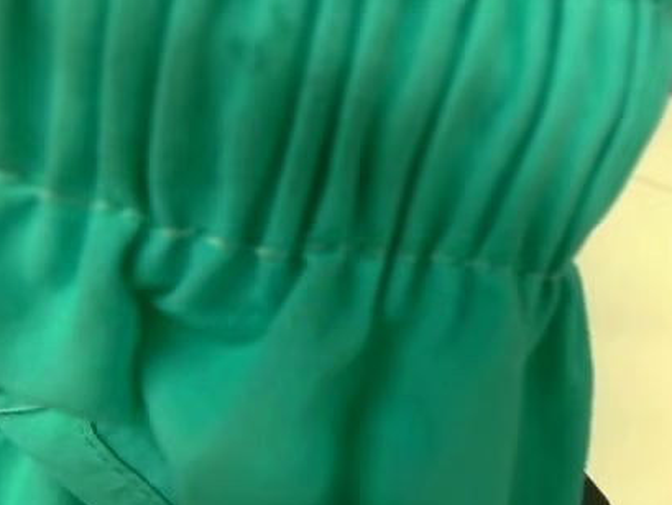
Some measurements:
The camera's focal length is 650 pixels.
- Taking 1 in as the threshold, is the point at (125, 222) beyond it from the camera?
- Yep.
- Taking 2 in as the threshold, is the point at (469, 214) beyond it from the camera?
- Yep.
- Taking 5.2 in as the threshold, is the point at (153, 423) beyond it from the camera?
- Nope.
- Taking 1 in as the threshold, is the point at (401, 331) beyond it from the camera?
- Yep.
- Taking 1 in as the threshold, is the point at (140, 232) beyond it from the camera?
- Yep.
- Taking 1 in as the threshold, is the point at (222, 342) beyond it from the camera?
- Yep.
